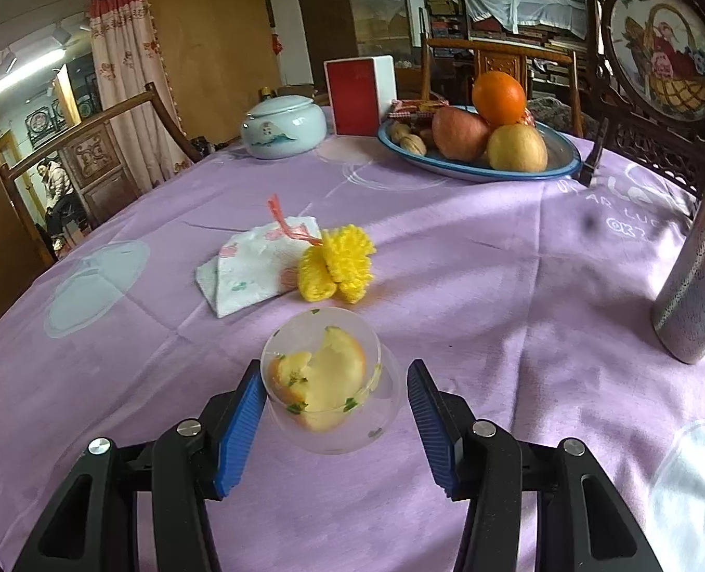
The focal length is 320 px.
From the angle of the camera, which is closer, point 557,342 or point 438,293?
point 557,342

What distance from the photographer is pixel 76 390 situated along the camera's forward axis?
0.589ft

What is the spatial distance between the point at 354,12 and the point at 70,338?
247.7cm

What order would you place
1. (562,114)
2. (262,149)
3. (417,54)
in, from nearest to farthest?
(262,149), (562,114), (417,54)

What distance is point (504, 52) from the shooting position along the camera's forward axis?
0.773m

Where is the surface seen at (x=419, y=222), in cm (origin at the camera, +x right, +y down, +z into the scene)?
(6.2, -5.8, 28.7)

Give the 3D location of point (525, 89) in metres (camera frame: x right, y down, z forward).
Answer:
(0.604, -0.675, 0.829)

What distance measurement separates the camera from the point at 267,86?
6.919ft

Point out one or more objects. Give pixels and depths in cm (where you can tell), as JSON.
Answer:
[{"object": "yellow foam net", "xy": [337, 265]}, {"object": "clear plastic cup", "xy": [331, 394]}, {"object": "crumpled napkin", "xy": [253, 265], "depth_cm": 24.5}]

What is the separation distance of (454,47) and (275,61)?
6.174 ft

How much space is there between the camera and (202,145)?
170.5 centimetres

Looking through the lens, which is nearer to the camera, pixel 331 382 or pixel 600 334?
pixel 331 382

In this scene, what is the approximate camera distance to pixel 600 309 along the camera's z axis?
18.8cm

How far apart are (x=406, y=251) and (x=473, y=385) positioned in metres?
0.129

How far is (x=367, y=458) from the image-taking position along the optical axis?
145 millimetres

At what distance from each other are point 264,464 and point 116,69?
201.9cm

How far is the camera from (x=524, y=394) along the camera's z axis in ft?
0.516

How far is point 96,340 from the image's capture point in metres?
0.220
